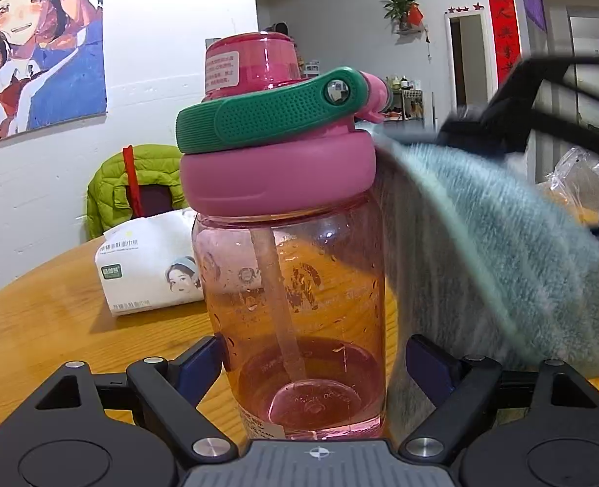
**Question:** Compared with the bottle @ column 297, row 280, is the tissue pack @ column 145, row 271 closer to the camera? Write 1 for yes and 0 for no.
**Answer:** 0

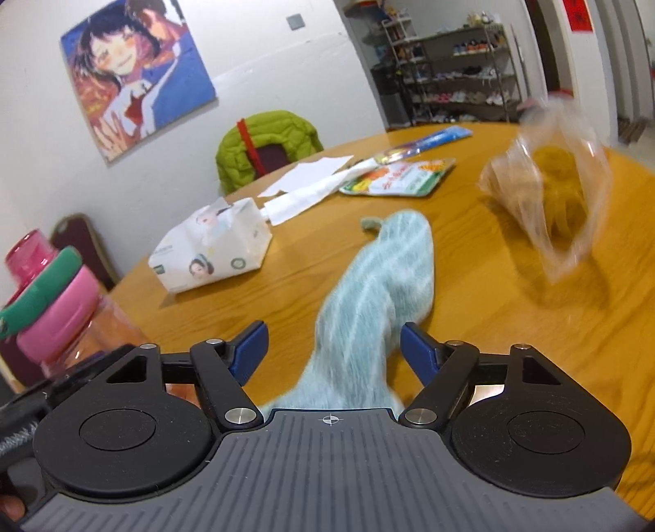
**Question:** Compared with the spot at column 387, row 269, is the white tissue pack @ column 213, row 250 closer to the camera? Write 1 for yes and 0 for no.
**Answer:** 0

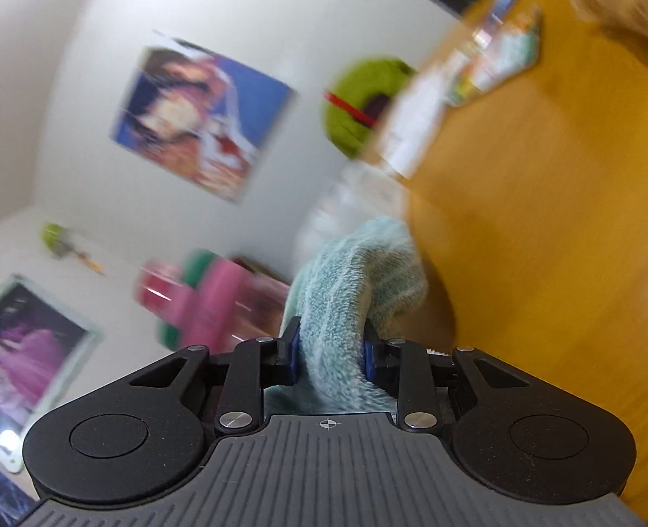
**Question:** Compared with the spot at column 596, row 223, is the spot at column 294, row 181 closer to the camera? Write 1 for yes and 0 for no.
**Answer:** 0

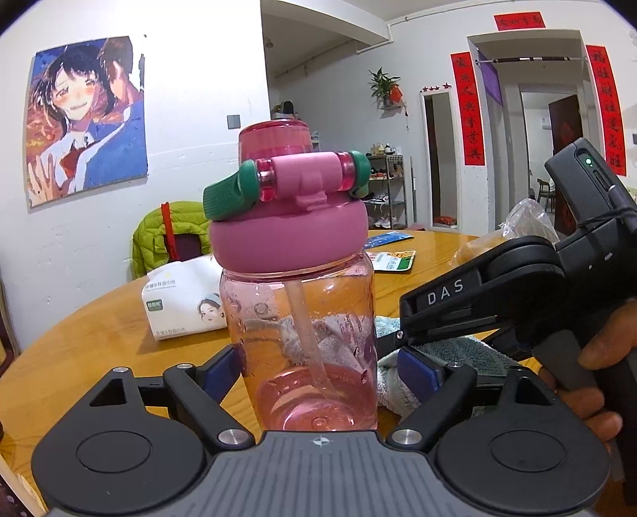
**Question:** Compared with the green jacket @ column 150, row 233, is the bottle @ column 299, row 318 closer to the camera? Write 1 for yes and 0 for no.
**Answer:** 1

